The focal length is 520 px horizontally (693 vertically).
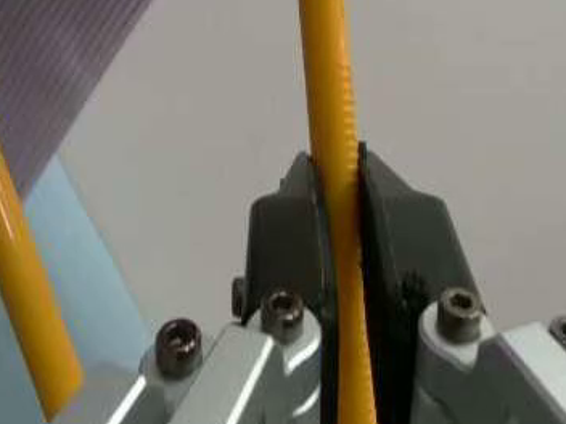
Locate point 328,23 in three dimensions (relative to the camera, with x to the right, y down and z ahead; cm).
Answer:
(1.1, -3.5, 12.9)

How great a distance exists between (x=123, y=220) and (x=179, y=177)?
0.066 m

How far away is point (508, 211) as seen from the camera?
1.878 ft

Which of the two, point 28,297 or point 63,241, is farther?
point 63,241

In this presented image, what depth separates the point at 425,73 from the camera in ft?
1.830

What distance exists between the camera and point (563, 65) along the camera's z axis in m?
0.571

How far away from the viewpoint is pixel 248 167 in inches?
21.41

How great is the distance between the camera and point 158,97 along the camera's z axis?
1.746ft

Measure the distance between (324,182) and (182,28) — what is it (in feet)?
1.447

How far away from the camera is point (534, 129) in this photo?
571 millimetres

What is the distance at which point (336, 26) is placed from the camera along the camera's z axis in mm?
129

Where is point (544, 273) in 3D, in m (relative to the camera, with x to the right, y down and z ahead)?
(0.292, 0.052, 0.579)

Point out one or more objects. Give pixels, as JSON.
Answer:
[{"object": "yellow hanger", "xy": [324, 45]}]

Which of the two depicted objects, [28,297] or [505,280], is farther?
[505,280]

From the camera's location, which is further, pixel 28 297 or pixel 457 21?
pixel 457 21

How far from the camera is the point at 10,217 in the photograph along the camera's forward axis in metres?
0.130

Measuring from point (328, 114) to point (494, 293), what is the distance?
0.508m

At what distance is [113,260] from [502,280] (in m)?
0.418
